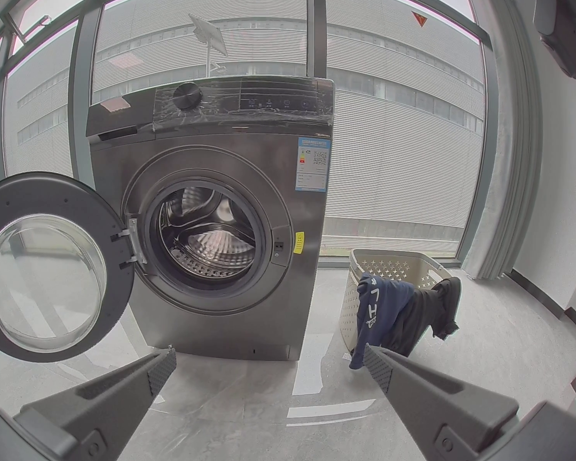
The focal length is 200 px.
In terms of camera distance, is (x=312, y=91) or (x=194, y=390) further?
(x=194, y=390)

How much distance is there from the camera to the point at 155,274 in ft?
1.597

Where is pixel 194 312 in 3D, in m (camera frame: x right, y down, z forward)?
(-0.277, 0.242, 0.525)

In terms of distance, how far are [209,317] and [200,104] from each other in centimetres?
55.2

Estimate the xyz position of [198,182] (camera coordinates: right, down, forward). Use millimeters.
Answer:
(-194, -108, 410)

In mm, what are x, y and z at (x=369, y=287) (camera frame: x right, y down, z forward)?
(238, 161, 548)

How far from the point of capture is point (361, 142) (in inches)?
45.87

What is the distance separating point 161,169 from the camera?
15.49 inches

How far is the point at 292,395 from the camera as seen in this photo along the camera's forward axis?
51.8 centimetres

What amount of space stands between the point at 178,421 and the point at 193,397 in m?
0.091

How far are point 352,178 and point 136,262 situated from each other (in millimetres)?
1206

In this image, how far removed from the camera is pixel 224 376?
553 mm

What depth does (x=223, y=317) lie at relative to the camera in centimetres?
53.5

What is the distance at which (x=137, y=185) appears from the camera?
398 mm

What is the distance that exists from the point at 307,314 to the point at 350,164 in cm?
98.0

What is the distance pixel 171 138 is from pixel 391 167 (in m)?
1.282

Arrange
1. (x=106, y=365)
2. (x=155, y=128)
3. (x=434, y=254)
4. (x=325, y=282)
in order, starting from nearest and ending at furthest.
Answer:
(x=155, y=128)
(x=106, y=365)
(x=325, y=282)
(x=434, y=254)

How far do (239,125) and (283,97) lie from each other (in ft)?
0.338

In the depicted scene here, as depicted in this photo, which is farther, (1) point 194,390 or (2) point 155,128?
(1) point 194,390

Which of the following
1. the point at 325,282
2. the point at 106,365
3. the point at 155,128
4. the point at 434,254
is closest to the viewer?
the point at 155,128

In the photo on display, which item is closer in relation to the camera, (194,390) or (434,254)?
(194,390)

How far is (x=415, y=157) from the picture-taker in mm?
1228

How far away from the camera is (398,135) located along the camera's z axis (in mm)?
1168
